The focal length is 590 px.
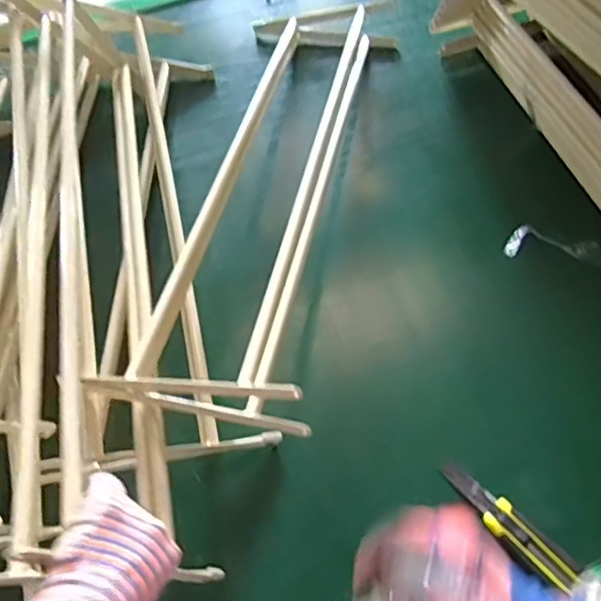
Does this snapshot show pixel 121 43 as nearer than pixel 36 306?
No

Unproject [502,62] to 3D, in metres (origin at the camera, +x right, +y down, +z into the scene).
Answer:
(0.294, -0.346, 0.845)

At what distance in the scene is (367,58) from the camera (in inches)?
36.91

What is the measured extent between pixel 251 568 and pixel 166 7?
0.93m

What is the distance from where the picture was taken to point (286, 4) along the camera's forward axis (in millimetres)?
1056

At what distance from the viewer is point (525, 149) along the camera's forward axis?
0.90m

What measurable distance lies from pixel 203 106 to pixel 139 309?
425 mm

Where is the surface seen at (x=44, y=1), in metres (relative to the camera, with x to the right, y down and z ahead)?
(-0.334, -0.391, 0.769)

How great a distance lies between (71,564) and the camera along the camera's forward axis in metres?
0.35

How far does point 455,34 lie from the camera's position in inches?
35.71

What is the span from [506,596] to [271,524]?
0.27m

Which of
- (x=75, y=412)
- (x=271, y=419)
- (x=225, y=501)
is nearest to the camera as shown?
(x=75, y=412)

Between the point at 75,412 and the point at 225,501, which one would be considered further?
the point at 225,501

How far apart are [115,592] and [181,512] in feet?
0.78

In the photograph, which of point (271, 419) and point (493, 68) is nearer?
point (271, 419)

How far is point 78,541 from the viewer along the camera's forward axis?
36.4cm

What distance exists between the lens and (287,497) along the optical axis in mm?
584

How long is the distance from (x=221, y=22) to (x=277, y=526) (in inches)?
33.34

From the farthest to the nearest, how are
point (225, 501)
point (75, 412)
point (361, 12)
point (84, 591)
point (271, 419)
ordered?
1. point (361, 12)
2. point (225, 501)
3. point (271, 419)
4. point (75, 412)
5. point (84, 591)

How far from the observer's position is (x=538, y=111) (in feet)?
2.59

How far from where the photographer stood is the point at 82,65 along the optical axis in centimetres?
84.8

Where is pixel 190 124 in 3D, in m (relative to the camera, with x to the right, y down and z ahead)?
(-0.165, -0.264, 0.882)

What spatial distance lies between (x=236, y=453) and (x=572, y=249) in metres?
0.47
